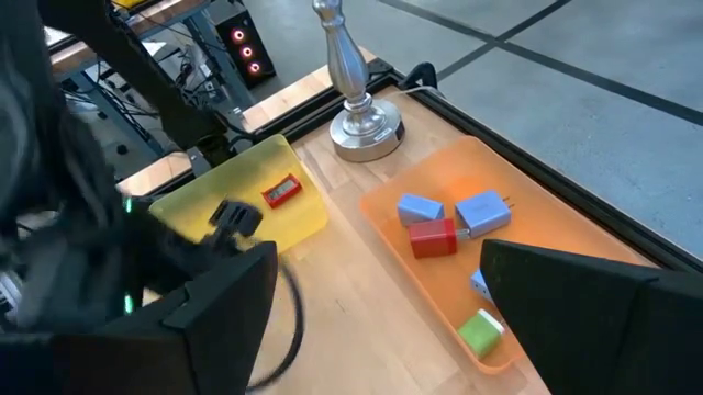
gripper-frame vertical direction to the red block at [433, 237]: Down
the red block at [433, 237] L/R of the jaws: Right
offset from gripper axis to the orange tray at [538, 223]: 22 cm to the right, 13 cm down
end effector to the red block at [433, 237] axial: 29 cm
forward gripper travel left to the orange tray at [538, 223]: 31 cm
